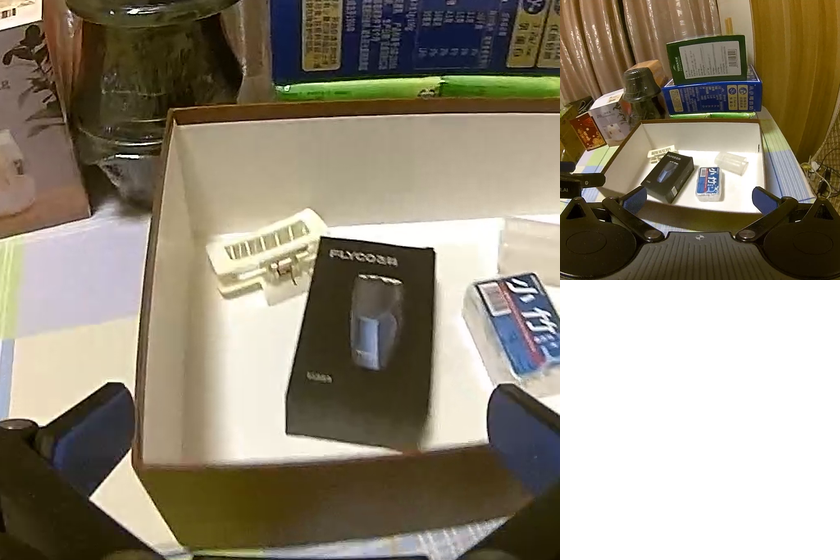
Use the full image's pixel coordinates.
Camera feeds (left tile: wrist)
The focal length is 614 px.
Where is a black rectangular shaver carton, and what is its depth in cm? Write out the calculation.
Pixel: (363, 349)
Edge pixels: (299, 333), (431, 351)
Apparent size = √((431 − 299)² + (351 − 333)²) = 133 px
True size ≈ 7.6 cm
Distance = focal length × true size ÷ apparent size = 614 × 7.6 ÷ 133 = 35.1 cm
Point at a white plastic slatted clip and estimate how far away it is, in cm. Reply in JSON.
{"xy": [265, 255], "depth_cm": 41.0}
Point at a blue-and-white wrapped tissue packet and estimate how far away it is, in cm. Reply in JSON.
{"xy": [525, 341], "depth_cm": 36.1}
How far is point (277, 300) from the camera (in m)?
0.417
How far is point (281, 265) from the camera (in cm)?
41.1
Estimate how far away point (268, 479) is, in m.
0.224
